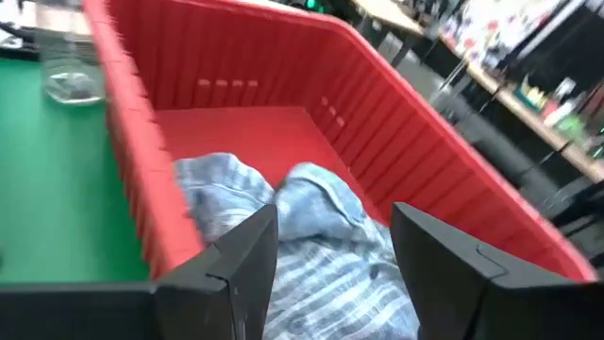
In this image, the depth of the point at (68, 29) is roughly forty-one centimetres.
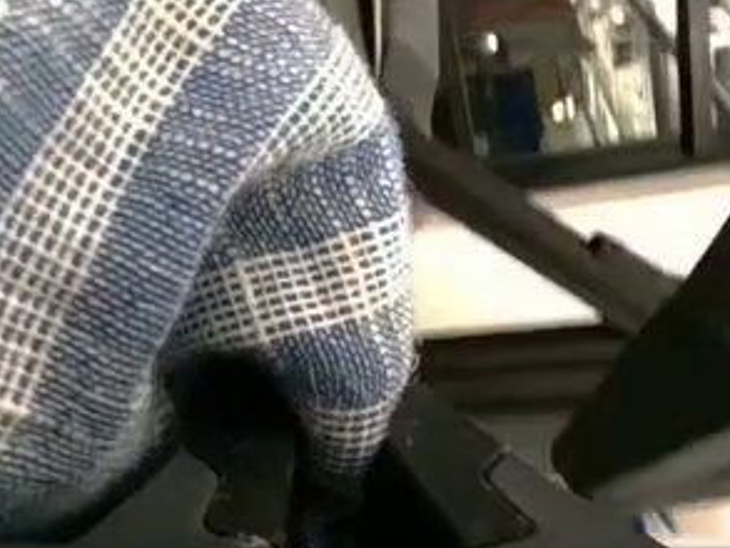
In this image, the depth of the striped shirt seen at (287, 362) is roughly eight centimetres.
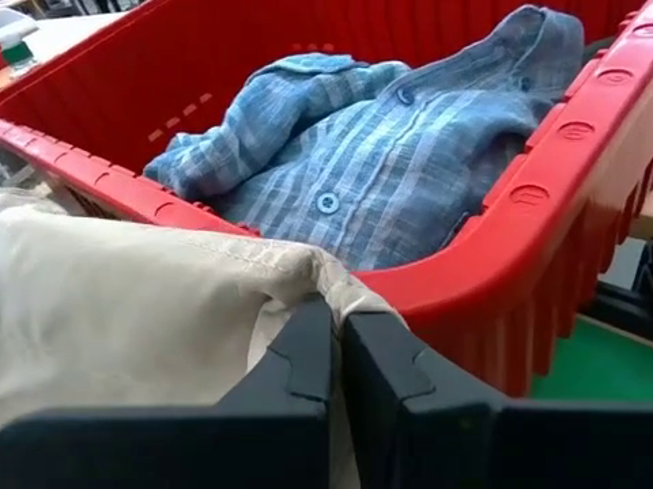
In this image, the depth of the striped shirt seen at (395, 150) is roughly twenty-nine centimetres.
